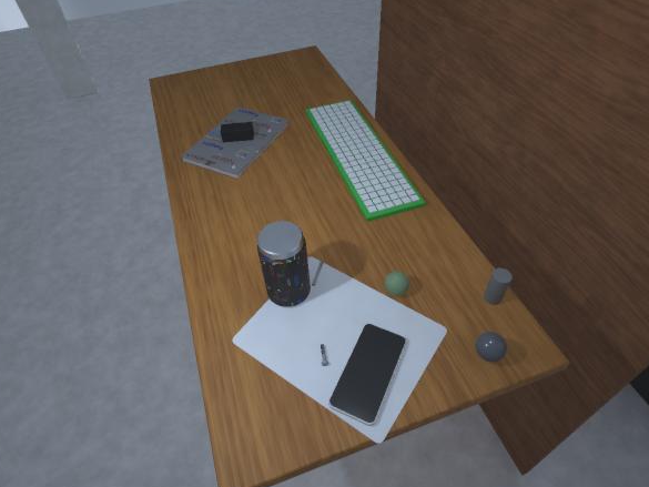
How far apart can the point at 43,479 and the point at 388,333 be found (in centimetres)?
144.0

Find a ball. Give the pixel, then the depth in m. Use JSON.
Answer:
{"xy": [396, 283], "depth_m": 0.735}

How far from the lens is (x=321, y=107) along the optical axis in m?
1.15

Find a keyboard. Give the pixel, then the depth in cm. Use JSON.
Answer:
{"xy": [364, 161], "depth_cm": 99.1}

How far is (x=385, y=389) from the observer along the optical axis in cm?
64.6

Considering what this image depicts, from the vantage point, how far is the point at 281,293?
0.72 m

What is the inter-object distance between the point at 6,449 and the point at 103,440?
0.34 meters

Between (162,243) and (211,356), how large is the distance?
1.59 m

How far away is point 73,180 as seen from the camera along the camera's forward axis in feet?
8.23

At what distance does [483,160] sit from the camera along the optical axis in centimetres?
113.6

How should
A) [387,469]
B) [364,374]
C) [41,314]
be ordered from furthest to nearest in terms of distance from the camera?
[41,314], [387,469], [364,374]

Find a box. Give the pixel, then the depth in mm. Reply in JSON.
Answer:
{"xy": [236, 132], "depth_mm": 1048}

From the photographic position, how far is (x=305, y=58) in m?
1.38

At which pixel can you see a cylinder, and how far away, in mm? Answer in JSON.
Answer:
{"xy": [497, 286], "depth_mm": 710}

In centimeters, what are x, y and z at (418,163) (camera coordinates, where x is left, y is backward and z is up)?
(-32.3, -149.0, 27.4)

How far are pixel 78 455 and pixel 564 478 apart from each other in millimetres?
1621

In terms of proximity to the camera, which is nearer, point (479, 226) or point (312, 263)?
point (312, 263)

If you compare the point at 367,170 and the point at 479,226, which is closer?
the point at 367,170

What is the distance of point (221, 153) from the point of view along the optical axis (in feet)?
3.40

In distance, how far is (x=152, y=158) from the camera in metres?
2.62

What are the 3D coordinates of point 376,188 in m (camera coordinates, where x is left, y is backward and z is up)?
(-0.111, -0.929, 0.119)
